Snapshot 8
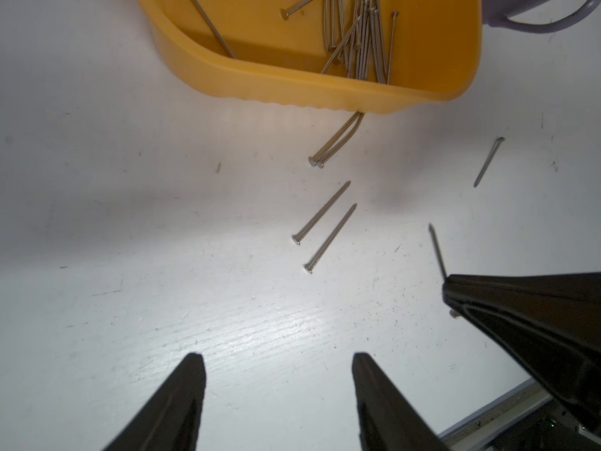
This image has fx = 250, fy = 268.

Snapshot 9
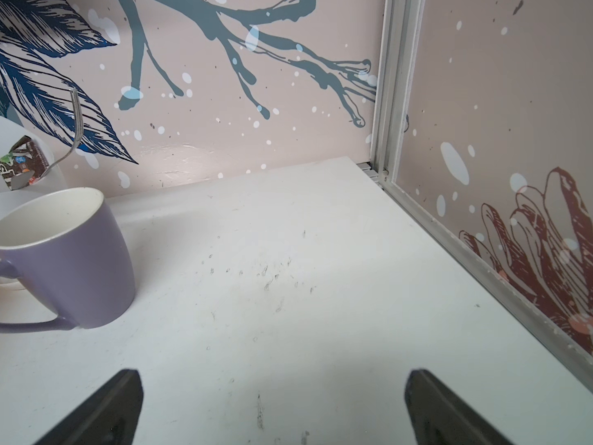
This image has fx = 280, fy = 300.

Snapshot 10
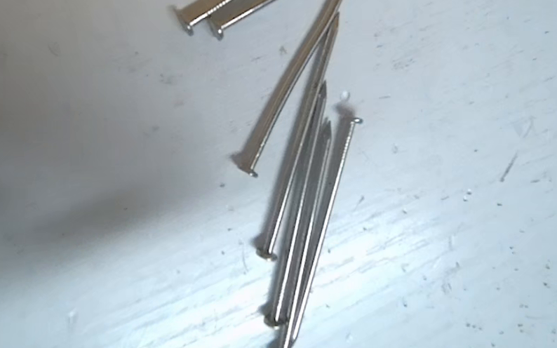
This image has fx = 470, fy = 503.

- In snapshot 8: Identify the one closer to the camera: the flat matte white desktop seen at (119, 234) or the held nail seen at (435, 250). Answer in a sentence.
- It looks like the flat matte white desktop is nearer.
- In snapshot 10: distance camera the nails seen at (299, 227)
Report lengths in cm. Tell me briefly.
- 15.6cm.
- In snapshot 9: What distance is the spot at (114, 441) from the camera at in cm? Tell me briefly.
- Looks like 7.7cm.
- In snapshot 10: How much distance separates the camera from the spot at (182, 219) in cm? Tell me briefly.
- I'd estimate 14.5cm.
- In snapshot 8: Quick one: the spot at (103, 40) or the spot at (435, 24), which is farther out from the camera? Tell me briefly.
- The spot at (435, 24) is further away.
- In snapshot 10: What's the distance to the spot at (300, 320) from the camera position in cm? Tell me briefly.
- I'd estimate 16.2cm.
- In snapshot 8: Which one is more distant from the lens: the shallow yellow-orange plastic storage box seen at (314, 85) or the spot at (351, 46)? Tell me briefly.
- I think the spot at (351, 46).
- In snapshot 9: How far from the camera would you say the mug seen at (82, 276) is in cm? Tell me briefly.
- Roughly 20.8cm.
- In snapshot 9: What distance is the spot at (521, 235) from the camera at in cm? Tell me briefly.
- It's 32.7cm away.
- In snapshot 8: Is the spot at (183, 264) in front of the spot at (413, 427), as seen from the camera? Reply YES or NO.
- NO
